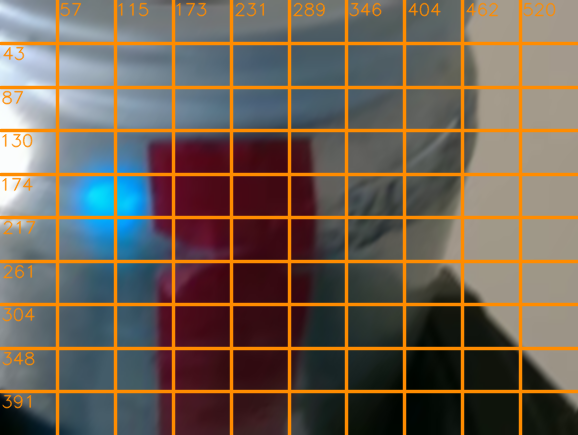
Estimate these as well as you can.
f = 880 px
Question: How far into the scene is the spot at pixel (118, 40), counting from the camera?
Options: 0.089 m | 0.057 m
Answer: 0.057 m

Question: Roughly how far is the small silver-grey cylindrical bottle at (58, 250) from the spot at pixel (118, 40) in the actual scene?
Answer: 0.019 m.

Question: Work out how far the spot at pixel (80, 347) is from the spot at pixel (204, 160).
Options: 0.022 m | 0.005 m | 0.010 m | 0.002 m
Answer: 0.022 m

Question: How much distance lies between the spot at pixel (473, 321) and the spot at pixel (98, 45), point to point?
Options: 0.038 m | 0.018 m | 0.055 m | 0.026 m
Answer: 0.055 m

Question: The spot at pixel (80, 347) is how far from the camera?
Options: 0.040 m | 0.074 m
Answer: 0.074 m

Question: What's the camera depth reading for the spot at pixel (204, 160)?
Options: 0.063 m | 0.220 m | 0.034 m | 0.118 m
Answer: 0.063 m

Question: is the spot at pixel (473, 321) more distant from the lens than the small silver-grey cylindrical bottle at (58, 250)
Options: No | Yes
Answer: Yes

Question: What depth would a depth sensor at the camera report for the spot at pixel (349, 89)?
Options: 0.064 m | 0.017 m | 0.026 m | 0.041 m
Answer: 0.064 m

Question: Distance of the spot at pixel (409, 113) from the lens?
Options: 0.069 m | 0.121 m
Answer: 0.069 m

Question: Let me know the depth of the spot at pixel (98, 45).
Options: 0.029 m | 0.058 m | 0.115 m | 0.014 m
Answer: 0.058 m

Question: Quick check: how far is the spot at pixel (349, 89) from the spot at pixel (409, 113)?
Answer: 0.007 m.

